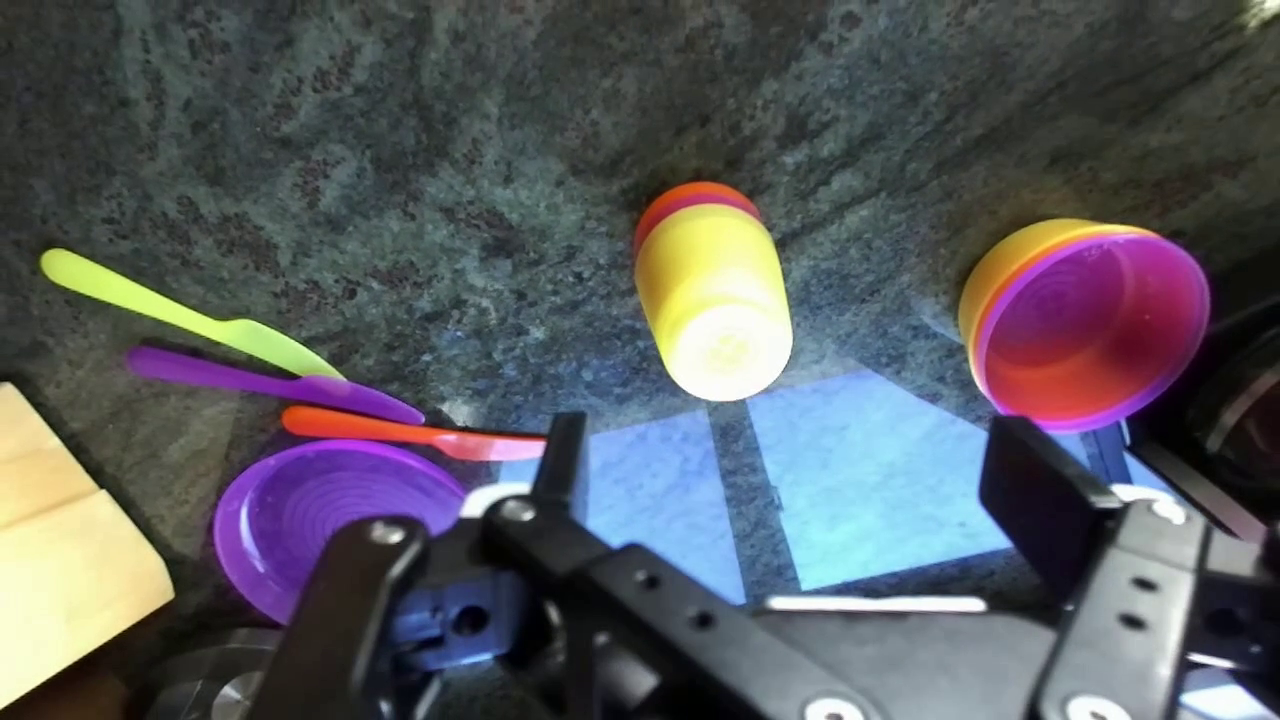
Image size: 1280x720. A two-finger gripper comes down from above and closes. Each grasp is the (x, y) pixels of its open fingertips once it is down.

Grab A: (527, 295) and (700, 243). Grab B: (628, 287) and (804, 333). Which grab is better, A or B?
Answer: B

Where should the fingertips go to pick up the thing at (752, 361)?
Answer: [[630, 328], [802, 282]]

